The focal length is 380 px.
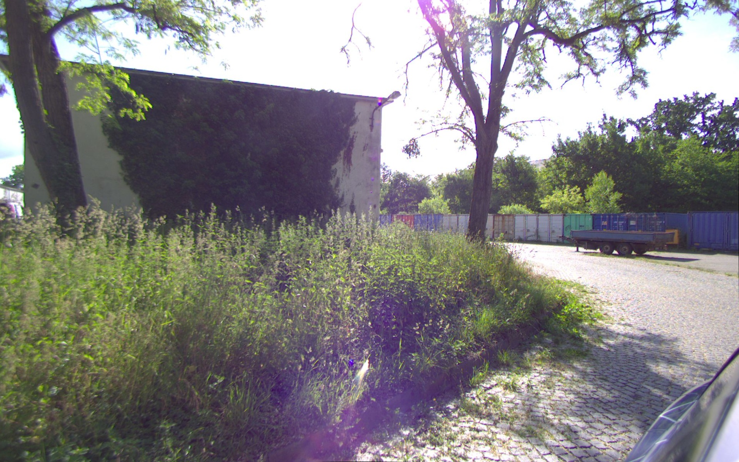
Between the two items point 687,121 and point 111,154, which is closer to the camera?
point 111,154

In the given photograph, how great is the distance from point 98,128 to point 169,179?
1927 millimetres

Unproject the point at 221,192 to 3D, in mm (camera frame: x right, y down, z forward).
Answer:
(-4068, -939, 10831)

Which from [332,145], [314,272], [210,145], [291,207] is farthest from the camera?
[332,145]

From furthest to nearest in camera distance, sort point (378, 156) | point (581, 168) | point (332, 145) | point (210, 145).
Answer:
point (581, 168) > point (378, 156) > point (332, 145) > point (210, 145)

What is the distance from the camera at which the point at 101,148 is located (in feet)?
31.0

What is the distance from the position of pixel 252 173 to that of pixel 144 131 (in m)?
2.84

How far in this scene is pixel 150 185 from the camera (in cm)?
1004

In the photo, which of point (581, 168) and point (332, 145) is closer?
point (332, 145)

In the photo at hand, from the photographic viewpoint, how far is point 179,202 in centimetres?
1037

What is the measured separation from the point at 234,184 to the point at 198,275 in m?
7.49

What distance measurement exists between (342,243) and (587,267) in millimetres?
11716

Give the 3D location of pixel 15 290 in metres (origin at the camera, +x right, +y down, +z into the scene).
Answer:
(-2.68, 0.48, 2.94)

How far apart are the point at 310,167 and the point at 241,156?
217cm

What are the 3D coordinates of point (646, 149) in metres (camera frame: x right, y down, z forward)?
(33.45, -8.87, 45.40)

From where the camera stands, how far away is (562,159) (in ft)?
170

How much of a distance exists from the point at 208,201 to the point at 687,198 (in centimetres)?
5561

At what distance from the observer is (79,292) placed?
3389mm

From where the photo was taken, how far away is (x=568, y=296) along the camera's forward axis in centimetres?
844

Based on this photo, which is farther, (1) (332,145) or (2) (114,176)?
(1) (332,145)

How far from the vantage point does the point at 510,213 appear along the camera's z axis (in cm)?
3734

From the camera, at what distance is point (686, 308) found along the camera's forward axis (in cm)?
715

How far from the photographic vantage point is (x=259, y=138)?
11.3 m
